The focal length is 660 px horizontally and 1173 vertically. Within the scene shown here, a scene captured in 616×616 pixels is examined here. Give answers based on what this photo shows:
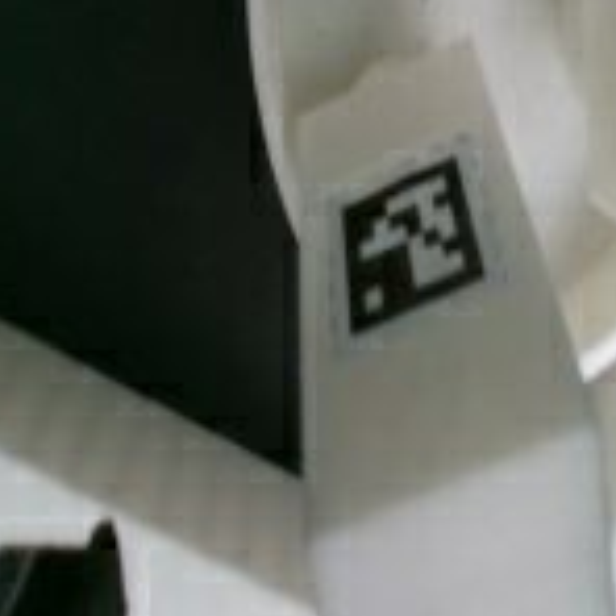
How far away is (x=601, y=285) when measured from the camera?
0.14 metres

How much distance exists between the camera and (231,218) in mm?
167

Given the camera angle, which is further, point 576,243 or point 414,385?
point 576,243

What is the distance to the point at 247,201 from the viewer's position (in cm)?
16.6

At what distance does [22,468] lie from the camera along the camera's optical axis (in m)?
0.15

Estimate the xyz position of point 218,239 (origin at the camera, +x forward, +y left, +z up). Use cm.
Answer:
(16.9, 2.3, 1.0)

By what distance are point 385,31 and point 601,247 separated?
2.29 inches

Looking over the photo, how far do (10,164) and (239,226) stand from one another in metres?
0.06

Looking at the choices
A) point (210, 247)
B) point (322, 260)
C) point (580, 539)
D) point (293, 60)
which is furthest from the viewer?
point (210, 247)

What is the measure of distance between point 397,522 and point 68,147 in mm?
118

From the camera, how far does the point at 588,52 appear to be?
12.3cm

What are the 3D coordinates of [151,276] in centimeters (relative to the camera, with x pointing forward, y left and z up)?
(17.2, 4.0, 0.5)

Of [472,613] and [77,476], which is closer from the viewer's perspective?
[472,613]

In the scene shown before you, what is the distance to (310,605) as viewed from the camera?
157 millimetres

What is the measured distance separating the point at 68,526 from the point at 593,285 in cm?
12.2

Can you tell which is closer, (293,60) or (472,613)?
(472,613)

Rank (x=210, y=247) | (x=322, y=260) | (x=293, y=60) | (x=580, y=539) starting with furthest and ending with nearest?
1. (x=210, y=247)
2. (x=293, y=60)
3. (x=322, y=260)
4. (x=580, y=539)

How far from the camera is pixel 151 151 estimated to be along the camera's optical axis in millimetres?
164

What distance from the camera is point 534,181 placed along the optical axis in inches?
5.91

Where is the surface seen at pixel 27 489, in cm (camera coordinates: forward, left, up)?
(15.1, 6.1, -2.2)

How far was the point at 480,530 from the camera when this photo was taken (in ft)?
0.25

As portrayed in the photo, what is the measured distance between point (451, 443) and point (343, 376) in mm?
17

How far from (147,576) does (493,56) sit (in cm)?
10.3
